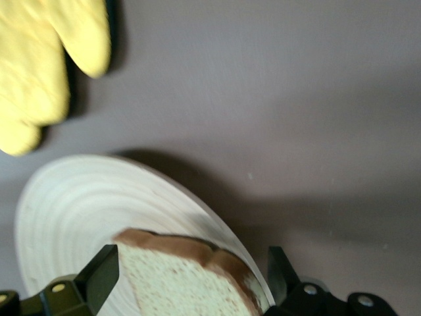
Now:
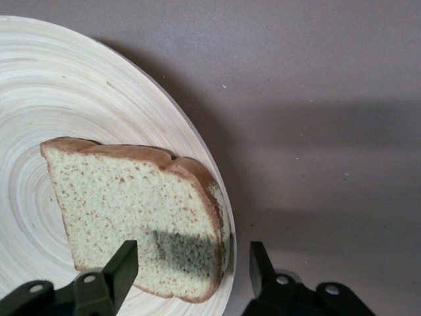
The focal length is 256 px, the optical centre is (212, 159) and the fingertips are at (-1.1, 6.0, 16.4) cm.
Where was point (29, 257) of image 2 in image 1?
out of view
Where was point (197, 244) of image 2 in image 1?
out of view
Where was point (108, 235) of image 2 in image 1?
[170, 312]
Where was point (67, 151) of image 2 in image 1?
[130, 245]
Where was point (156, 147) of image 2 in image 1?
[198, 239]
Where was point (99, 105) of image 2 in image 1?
[150, 206]
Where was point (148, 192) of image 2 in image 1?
[196, 283]
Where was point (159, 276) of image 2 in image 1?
out of view
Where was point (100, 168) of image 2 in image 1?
[156, 260]
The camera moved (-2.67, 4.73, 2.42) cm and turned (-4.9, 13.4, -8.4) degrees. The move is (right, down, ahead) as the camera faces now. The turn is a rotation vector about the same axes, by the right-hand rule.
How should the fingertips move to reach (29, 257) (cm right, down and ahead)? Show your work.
Same point in image 1: out of view, so can't triangulate
Depth by eye ≈ 25.0 cm
Right of the camera ≈ -18.1 cm
Down from the camera ≈ 9.7 cm
From the fingertips = (right, down, depth) - fingertips = (-18.1, 9.7, 25.0) - (-1.1, 6.0, 16.4) = (-17.0, 3.7, 8.6) cm
Between the fingers? no
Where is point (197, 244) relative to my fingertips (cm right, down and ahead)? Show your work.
Same point in image 1: out of view, so can't triangulate
Depth by eye ≈ 15.1 cm
Right of the camera = (x - centre x) · depth / focal length = (197 - 212) · 15.1 / 256 = -0.9 cm
Down from the camera = (y - centre y) · depth / focal length = (244 - 159) · 15.1 / 256 = 5.0 cm
From the fingertips = (right, down, depth) - fingertips = (-0.9, 5.0, 15.1) - (-1.1, 6.0, 16.4) = (0.2, -1.0, -1.3) cm
Between the fingers? maybe
